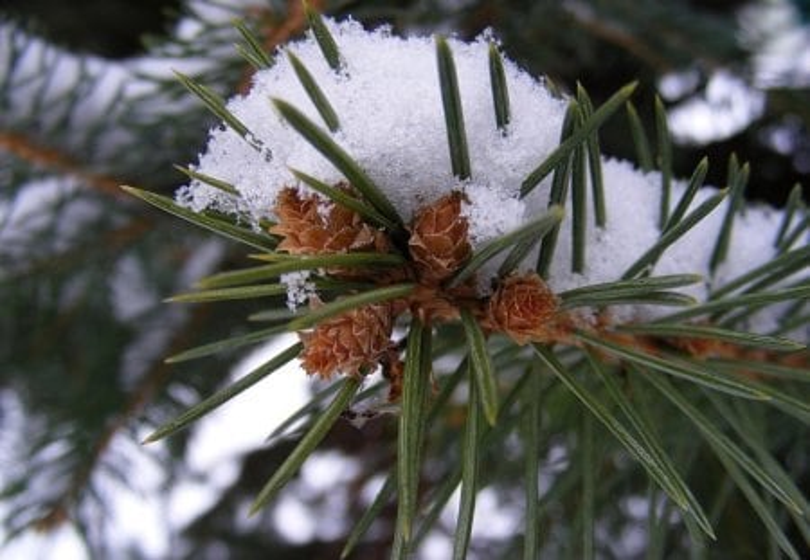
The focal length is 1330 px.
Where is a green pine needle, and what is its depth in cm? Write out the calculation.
Pixel: (413, 427)
Edge pixels: (402, 546), (420, 321)
Size in the image = √((420 − 402)² + (546 − 321)²) = 226 px
Real size ≈ 2.0 cm
Distance from the camera = focal length × real size ÷ size in the image = 1330 × 2.0 ÷ 226 = 11.8 cm
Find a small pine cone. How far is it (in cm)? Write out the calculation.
Pixel: (323, 227)
Edge pixels: (276, 215), (387, 243)
Size in the image = √((387 − 276)² + (243 − 215)²) = 114 px
Real size ≈ 1.0 cm
Distance from the camera = focal length × real size ÷ size in the image = 1330 × 1.0 ÷ 114 = 11.7 cm
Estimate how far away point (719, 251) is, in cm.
15.0
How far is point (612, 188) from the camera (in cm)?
14.4
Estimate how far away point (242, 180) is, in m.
0.121
